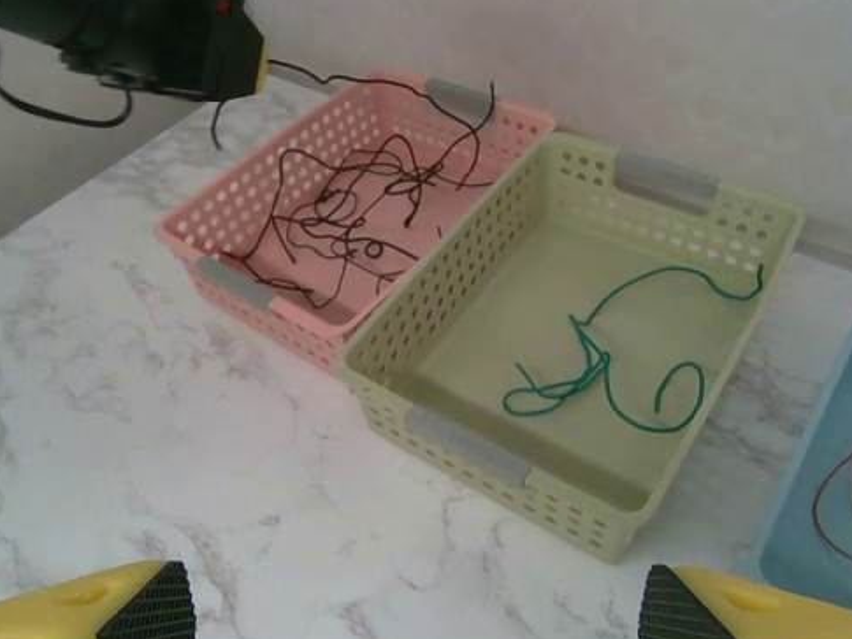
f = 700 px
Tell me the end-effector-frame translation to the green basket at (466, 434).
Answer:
1.1 in right / 6.0 in down / 10.3 in forward.
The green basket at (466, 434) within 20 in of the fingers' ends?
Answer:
Yes.
